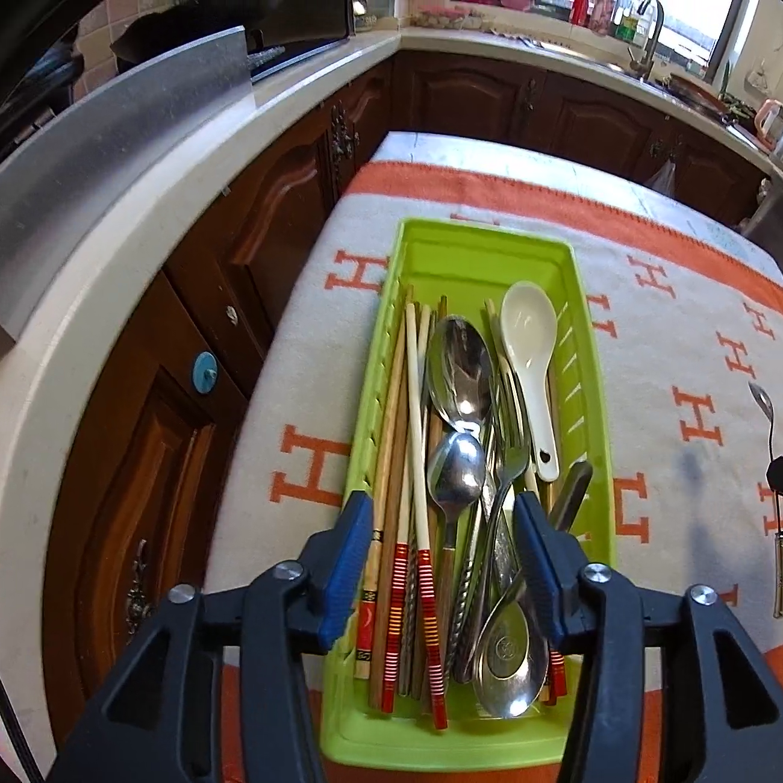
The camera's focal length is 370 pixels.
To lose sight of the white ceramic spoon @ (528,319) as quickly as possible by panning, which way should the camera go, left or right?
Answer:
Left
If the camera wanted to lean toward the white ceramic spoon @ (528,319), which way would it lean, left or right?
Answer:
Right
